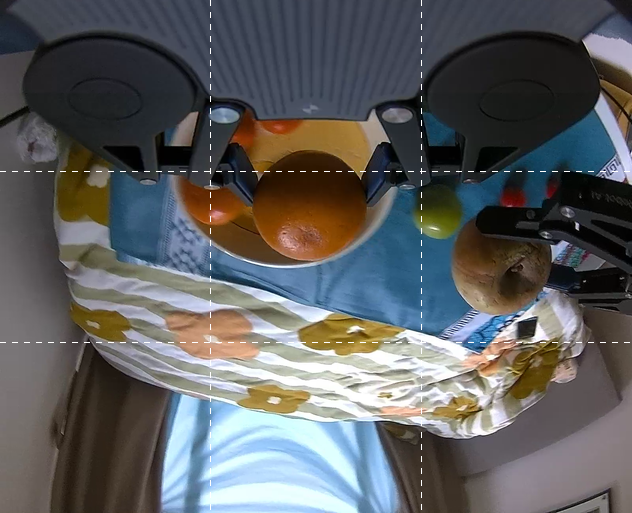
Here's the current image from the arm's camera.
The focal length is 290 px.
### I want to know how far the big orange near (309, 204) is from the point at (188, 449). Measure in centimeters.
157.1

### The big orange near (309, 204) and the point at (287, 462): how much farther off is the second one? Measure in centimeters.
122.7

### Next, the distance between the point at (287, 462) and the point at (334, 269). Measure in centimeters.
142.8

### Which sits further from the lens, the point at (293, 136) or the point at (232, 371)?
point at (232, 371)

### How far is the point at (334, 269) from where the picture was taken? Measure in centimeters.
36.8

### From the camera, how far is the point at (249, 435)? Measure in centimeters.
137.5

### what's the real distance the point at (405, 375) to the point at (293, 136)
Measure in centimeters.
99.1

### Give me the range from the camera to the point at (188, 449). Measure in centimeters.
120.3

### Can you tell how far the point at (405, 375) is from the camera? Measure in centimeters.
101.4

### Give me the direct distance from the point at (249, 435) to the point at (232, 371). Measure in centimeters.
66.8

